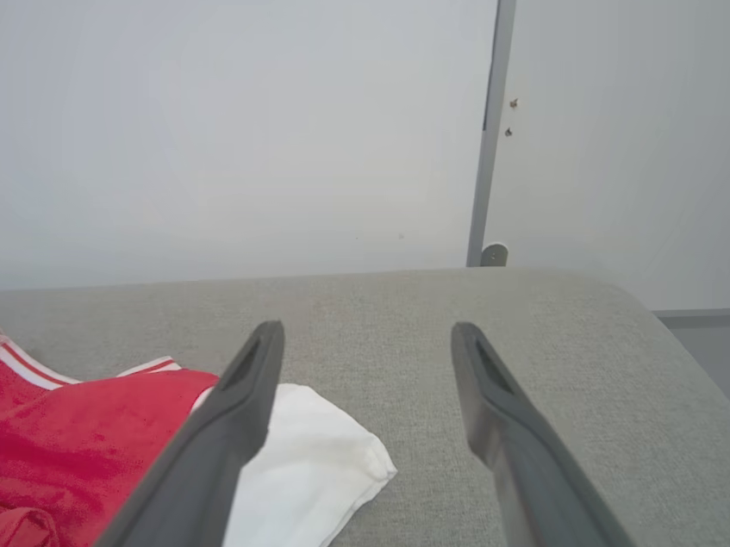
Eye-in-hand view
Measured from the camera, the spot at (334, 534) is 22.5 cm away.
A string stretched from the spot at (334, 534) to the spot at (523, 419) would measure 19.3 cm.
For the spot at (659, 271) versus the spot at (470, 348), closer to the camera is the spot at (470, 348).
Seen from the camera, the spot at (523, 419) lies at a depth of 7.7 cm.
Looking at the spot at (236, 4) and the spot at (223, 174), the one further back is the spot at (223, 174).
